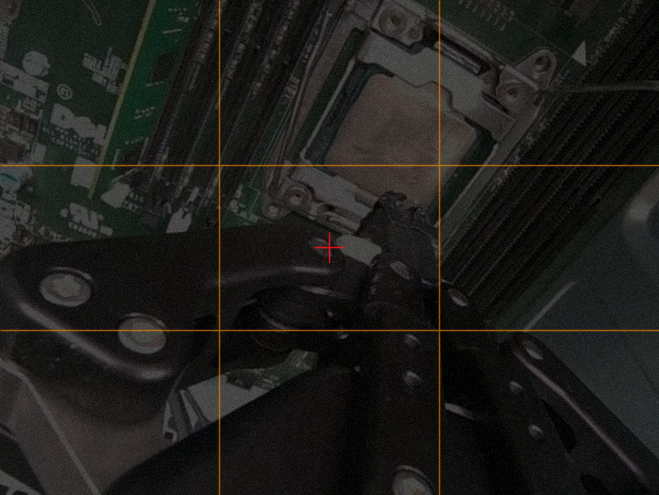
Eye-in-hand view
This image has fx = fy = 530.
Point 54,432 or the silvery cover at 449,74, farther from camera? silvery cover at 449,74
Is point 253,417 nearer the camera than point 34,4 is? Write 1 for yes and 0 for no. 1
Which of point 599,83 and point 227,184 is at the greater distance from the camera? point 227,184
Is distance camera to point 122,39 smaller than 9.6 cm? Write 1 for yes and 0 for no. 0
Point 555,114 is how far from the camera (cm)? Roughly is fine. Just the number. 18
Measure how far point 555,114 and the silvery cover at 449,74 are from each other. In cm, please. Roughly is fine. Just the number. 4
